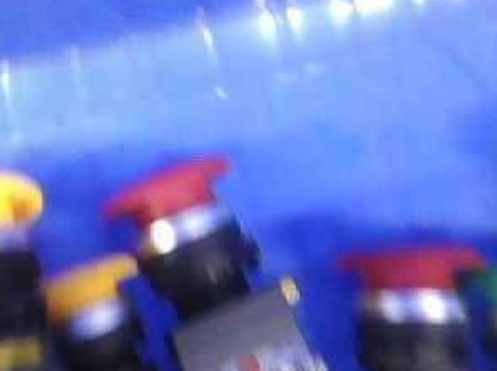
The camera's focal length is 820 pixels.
Operator: real length of the dark red domed button at <176, 189>? Report lengths in millimetres. Leave out the unit.
Robot: 36
Operator: Width across the dark red domed button at <176, 189>, please. Report lengths in millimetres. Leave out the unit.
Robot: 12
Operator: Please report the distance between the lens and the dark red domed button at <176, 189>. Report lengths in millimetres. Leave out the unit.
Robot: 212
